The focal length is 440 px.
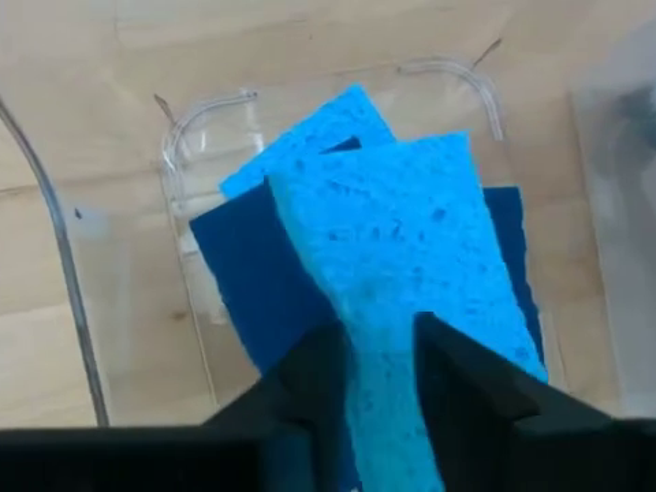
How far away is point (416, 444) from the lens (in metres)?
0.108

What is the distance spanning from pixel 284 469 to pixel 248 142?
6.21 inches

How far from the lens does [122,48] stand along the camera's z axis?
0.177 metres

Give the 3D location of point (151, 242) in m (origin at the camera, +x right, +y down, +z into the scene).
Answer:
(-0.070, -0.001, 0.175)

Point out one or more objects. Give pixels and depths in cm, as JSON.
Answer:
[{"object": "light blue sponge", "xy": [398, 234], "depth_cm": 11.3}]

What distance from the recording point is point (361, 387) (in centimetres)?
10.9

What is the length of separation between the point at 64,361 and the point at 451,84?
19.7 centimetres

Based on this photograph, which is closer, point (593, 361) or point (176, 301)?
point (176, 301)

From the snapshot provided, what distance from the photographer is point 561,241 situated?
201mm

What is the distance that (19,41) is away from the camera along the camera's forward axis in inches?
6.70

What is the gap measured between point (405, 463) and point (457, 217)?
64mm

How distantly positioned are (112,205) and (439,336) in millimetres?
141

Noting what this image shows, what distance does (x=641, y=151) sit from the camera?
20.9 centimetres

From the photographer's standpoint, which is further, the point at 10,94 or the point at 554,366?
the point at 554,366

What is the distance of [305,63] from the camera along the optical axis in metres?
0.188

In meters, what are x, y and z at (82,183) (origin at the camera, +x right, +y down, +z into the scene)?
(-0.095, -0.024, 0.172)

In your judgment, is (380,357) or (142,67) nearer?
(380,357)

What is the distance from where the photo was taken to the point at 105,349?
0.558 ft
